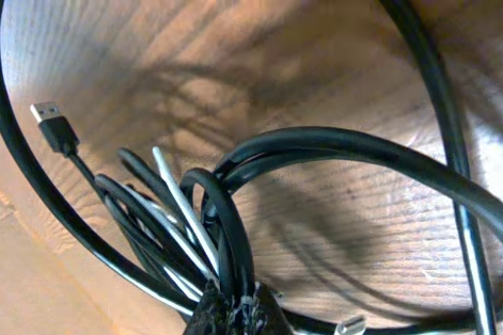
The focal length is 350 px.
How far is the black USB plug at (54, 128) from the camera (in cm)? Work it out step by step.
True size ≈ 1.3 cm
Edge pixels: (44, 134), (67, 121)
Apparent size = √((67 - 44)² + (134 - 121)²) = 26 px
Distance = focal length × true size / apparent size = 350 × 1.3 / 26 = 17.5 cm
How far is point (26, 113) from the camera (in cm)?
29.5
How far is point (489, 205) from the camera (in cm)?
7.6
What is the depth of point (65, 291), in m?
0.744
